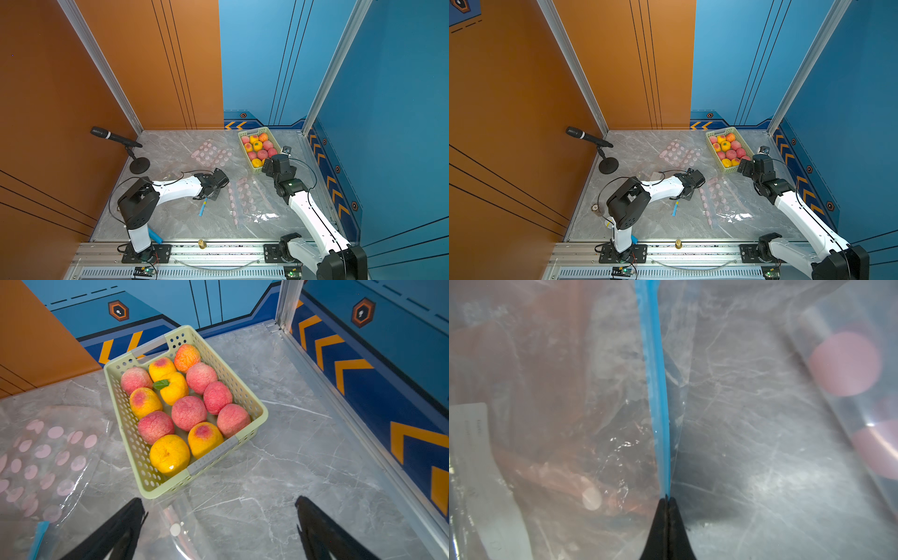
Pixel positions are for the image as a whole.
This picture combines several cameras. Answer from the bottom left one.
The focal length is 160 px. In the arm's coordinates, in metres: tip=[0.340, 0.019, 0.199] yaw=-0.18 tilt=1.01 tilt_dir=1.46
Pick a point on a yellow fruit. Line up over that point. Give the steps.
Yellow fruit: pixel (169, 454)
Spot straight below the gripper: (233, 513)
Error right in the picture ~ -0.096 m
Error up in the picture ~ 0.075 m
Picture right, in the arm's axes = (cos(yaw), sin(yaw)) = (cos(-0.18), sin(-0.18)) = (0.984, -0.179)
Picture up, in the arm's axes = (-sin(yaw), cos(yaw)) = (0.179, 0.984)
Move = error right * picture right + error up * picture up = -0.096 * (0.984, -0.179) + 0.075 * (0.179, 0.984) = (-0.081, 0.091) m
Goal = tip + move = (0.340, 0.019) + (-0.081, 0.091) = (0.259, 0.110) m
Distance to move = sqrt((-0.081)**2 + 0.091**2) = 0.122 m
Lined up already (within 0.02 m)? 0.122 >= 0.02, so no
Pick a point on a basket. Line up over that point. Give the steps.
Basket: pixel (136, 450)
Spot straight below the gripper: (233, 513)
Error right in the picture ~ -0.147 m
Error up in the picture ~ 0.079 m
Picture right, in the arm's axes = (cos(yaw), sin(yaw)) = (cos(-0.18), sin(-0.18)) = (0.984, -0.179)
Picture up, in the arm's axes = (-sin(yaw), cos(yaw)) = (0.179, 0.984)
Move = error right * picture right + error up * picture up = -0.147 * (0.984, -0.179) + 0.079 * (0.179, 0.984) = (-0.131, 0.104) m
Goal = tip + move = (0.340, 0.019) + (-0.131, 0.104) = (0.209, 0.123) m
Distance to move = sqrt((-0.131)**2 + 0.104**2) = 0.167 m
Lined up already (within 0.02 m)? 0.167 >= 0.02, so no
